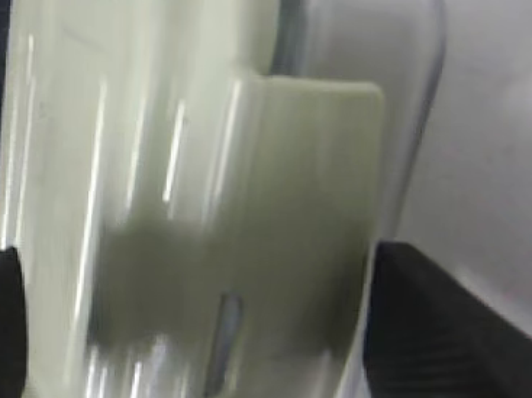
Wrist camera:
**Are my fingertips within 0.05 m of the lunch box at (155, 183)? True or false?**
True

